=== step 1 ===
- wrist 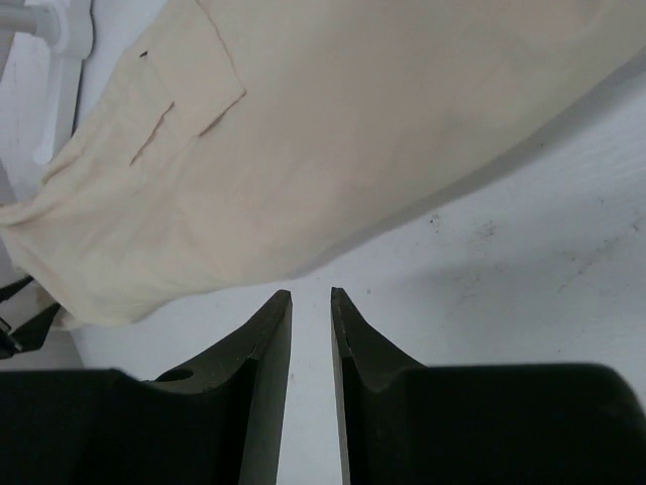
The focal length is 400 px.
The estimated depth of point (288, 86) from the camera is 26 centimeters.
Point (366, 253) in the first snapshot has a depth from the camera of 27 centimeters.
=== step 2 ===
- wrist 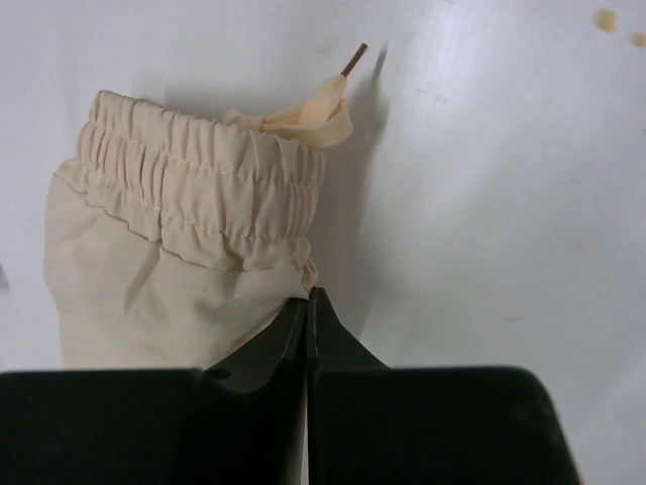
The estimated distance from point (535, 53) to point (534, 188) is 5 centimeters.
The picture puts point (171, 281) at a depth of 15 centimeters.
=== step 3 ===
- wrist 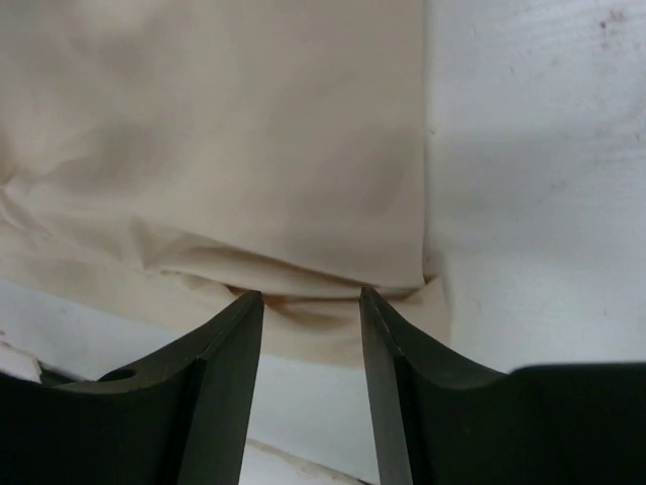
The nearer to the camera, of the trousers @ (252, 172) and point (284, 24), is point (284, 24).
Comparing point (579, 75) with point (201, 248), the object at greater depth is point (201, 248).
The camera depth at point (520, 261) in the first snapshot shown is 21 centimeters.
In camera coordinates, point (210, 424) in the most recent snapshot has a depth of 9 centimeters.
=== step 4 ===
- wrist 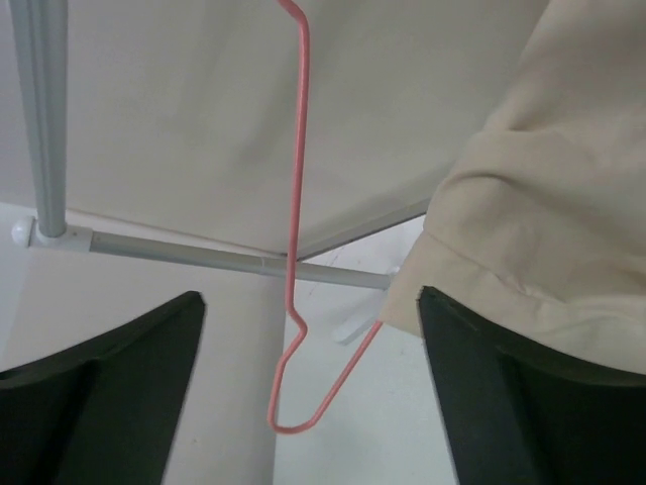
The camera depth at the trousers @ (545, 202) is 21 centimeters.
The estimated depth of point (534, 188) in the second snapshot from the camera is 14 centimeters.
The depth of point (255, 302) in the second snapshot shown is 14 centimeters.
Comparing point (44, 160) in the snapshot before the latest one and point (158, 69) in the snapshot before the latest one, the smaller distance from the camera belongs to point (158, 69) in the snapshot before the latest one.
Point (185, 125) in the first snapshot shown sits 34 centimeters from the camera.
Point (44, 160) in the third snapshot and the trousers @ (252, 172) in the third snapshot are 19 centimeters apart.
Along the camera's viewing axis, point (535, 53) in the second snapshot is 13 centimeters out.
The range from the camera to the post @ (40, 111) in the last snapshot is 21 centimeters.
